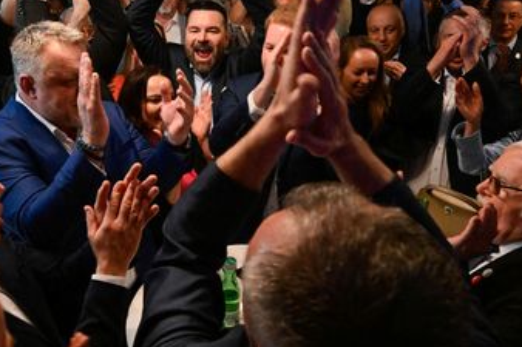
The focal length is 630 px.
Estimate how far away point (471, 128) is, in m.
2.070
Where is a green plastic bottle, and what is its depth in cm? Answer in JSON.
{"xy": [230, 293], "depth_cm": 143.6}
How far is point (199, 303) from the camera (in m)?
0.899
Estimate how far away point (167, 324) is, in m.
0.872
